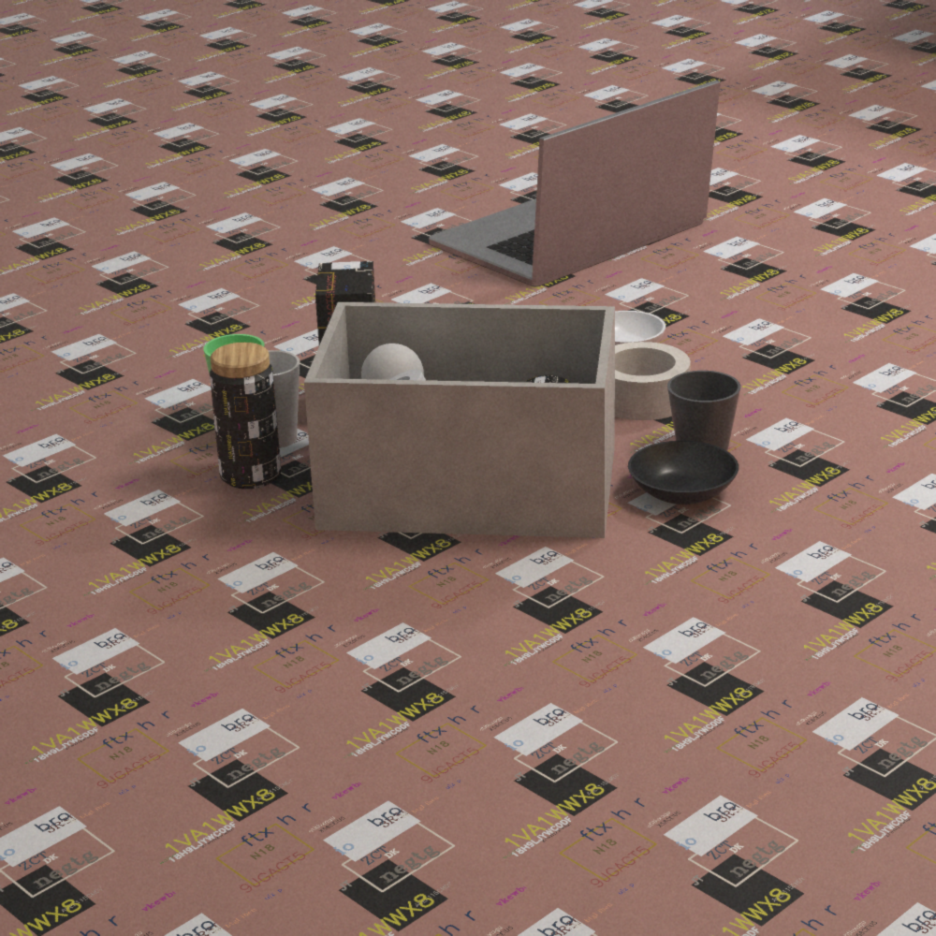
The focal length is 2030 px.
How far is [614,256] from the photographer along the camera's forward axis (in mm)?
2735

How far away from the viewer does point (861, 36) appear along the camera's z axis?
11.829ft

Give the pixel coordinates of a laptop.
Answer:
[602,191]

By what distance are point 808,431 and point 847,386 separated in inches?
5.10

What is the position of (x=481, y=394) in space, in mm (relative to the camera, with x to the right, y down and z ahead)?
(13, -73, 2016)

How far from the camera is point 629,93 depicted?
11.042ft

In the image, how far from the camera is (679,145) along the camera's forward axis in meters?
2.726

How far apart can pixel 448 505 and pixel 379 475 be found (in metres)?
0.077

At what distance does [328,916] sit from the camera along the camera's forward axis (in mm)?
1576

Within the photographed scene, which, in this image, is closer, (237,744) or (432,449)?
(237,744)

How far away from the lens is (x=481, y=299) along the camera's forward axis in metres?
2.629

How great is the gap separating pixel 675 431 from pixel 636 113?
0.591m

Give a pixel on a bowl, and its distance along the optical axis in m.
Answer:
[683,471], 2.185 m

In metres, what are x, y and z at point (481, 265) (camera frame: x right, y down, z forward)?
(0.018, -0.271, 2.724)

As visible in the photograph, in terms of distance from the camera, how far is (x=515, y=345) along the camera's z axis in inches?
86.50

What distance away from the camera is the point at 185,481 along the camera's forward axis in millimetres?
2215

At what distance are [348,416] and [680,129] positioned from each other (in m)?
0.879

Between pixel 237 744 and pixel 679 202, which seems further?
pixel 679 202

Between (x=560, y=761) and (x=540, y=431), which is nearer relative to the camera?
(x=560, y=761)
